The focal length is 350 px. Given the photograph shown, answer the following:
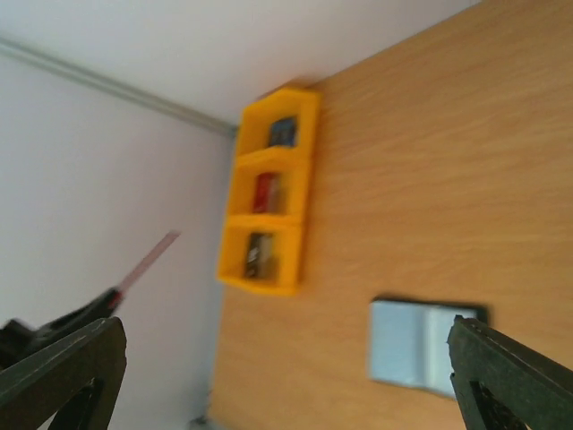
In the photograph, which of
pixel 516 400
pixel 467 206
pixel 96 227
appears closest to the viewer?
pixel 516 400

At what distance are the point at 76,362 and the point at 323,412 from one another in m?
0.540

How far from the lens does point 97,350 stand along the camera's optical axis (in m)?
0.081

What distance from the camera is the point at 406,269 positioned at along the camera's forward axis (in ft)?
1.533

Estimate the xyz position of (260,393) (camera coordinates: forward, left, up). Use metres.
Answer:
(0.652, 0.045, -0.337)

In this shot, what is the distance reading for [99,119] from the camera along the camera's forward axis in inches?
29.17

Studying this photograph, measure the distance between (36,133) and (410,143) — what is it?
68.0 cm

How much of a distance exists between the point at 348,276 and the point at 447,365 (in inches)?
7.28

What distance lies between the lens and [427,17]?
19.32 inches

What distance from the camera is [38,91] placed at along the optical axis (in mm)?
675

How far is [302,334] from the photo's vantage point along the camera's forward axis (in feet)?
1.952

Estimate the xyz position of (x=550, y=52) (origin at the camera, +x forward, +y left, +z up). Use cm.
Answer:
(38.2, -29.1, 17.5)

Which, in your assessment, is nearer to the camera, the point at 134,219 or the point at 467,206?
the point at 467,206

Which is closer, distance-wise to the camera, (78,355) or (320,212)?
(78,355)

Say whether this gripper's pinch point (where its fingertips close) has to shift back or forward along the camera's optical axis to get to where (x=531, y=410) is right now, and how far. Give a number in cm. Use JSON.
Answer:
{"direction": "back", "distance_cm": 3.2}

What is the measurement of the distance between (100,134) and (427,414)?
763mm

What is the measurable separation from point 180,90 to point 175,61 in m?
0.119

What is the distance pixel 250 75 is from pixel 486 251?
0.518m

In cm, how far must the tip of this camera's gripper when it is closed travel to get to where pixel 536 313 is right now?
36.3

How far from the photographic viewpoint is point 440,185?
0.451 m

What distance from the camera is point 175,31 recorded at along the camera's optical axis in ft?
1.870

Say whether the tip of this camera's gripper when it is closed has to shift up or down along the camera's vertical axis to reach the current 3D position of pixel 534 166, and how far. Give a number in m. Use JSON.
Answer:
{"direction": "up", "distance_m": 0.083}

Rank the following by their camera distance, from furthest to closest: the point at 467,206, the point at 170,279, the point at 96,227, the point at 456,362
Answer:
1. the point at 170,279
2. the point at 96,227
3. the point at 467,206
4. the point at 456,362

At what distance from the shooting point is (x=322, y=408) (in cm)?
53.2

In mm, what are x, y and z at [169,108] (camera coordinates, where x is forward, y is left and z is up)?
(825, 269, 243)

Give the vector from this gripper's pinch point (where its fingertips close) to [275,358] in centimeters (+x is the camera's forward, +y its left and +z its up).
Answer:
(54.1, 1.6, -23.1)

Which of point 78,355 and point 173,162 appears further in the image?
point 173,162
